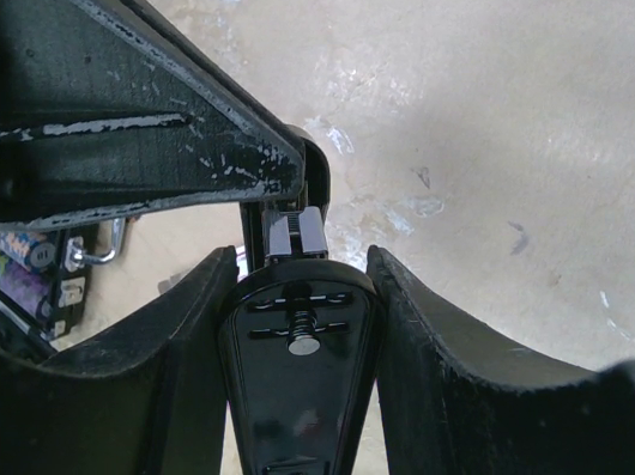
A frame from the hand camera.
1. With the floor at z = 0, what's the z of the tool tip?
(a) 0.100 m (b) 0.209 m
(b)
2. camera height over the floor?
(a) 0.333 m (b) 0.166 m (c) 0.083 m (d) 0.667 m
(a)
